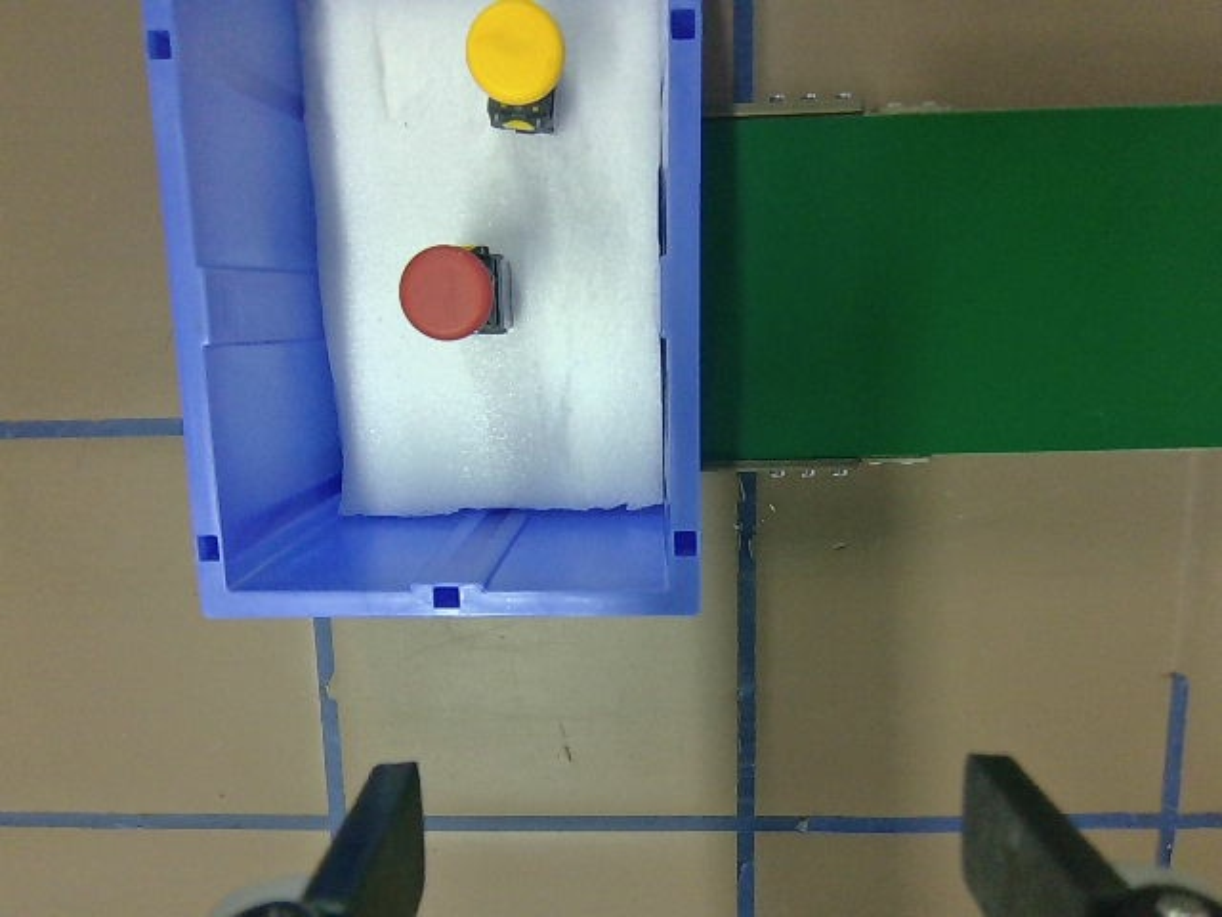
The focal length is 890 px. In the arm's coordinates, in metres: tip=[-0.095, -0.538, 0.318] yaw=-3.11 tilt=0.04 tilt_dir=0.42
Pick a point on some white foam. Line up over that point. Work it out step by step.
White foam: pixel (537, 415)
Going straight down, the gripper lands at: (668, 548)
Gap right in the picture ~ -0.063 m
Gap up in the picture ~ 0.045 m
Picture right, in the arm's axes = (cos(yaw), sin(yaw)) = (cos(-3.11), sin(-3.11)) = (-1.000, -0.032)
Picture up, in the arm's axes = (-sin(yaw), cos(yaw)) = (0.032, -1.000)
Move = gap right * picture right + gap up * picture up = -0.063 * (-1.000, -0.032) + 0.045 * (0.032, -1.000) = (0.064, -0.043) m
New position = tip + move = (-0.095, -0.538) + (0.064, -0.043) = (-0.031, -0.581) m
Distance to move = sqrt(0.064**2 + (-0.043)**2) = 0.077 m
Lined up before the move (within 0.02 m)? 0.077 >= 0.02, so no
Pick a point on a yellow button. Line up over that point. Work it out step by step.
Yellow button: pixel (516, 42)
Going straight down, the gripper lands at: (668, 548)
Gap right in the picture ~ -0.056 m
Gap up in the picture ~ 0.196 m
Picture right, in the arm's axes = (cos(yaw), sin(yaw)) = (cos(-3.11), sin(-3.11)) = (-1.000, -0.032)
Picture up, in the arm's axes = (-sin(yaw), cos(yaw)) = (0.032, -1.000)
Move = gap right * picture right + gap up * picture up = -0.056 * (-1.000, -0.032) + 0.196 * (0.032, -1.000) = (0.062, -0.194) m
New position = tip + move = (-0.095, -0.538) + (0.062, -0.194) = (-0.033, -0.732) m
Distance to move = sqrt(0.062**2 + (-0.194)**2) = 0.204 m
Lined up before the move (within 0.02 m)? 0.204 >= 0.02, so no
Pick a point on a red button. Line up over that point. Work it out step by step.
Red button: pixel (447, 281)
Going straight down, the gripper lands at: (668, 548)
Gap right in the picture ~ -0.087 m
Gap up in the picture ~ 0.106 m
Picture right, in the arm's axes = (cos(yaw), sin(yaw)) = (cos(-3.11), sin(-3.11)) = (-1.000, -0.032)
Picture up, in the arm's axes = (-sin(yaw), cos(yaw)) = (0.032, -1.000)
Move = gap right * picture right + gap up * picture up = -0.087 * (-1.000, -0.032) + 0.106 * (0.032, -1.000) = (0.090, -0.103) m
New position = tip + move = (-0.095, -0.538) + (0.090, -0.103) = (-0.005, -0.641) m
Distance to move = sqrt(0.090**2 + (-0.103)**2) = 0.137 m
Lined up before the move (within 0.02 m)? 0.137 >= 0.02, so no
